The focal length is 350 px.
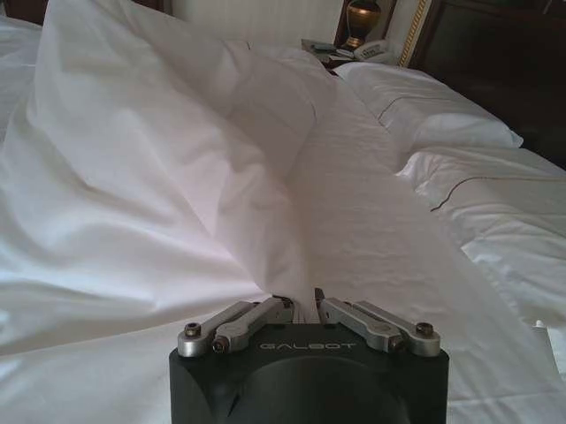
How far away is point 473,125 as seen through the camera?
3.503 ft

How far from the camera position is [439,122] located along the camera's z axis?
41.81 inches

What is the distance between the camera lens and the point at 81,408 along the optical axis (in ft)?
1.063

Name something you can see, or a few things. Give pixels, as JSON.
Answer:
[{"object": "tall ridge", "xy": [177, 133]}]

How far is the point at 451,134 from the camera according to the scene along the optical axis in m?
1.057

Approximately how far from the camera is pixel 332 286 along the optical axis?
56.5 centimetres

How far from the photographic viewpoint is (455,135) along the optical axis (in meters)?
1.056
